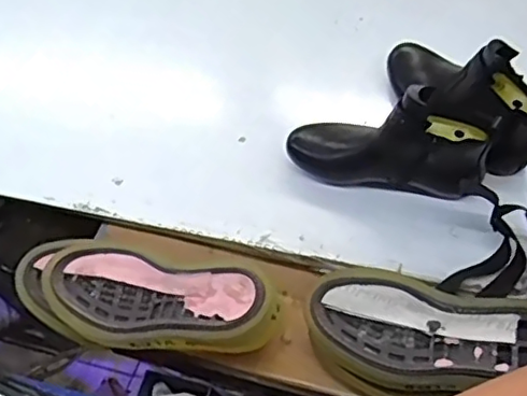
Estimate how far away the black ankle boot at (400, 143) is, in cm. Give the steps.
Endpoints: (291, 132), (486, 155)
Actual size ≈ 22.7 cm
Apparent size = √((486 - 291)² + (155 - 132)²) = 196 px
Focal length ≈ 650 px
Depth = focal length · actual size / apparent size = 650 · 22.7 / 196 = 75.3 cm
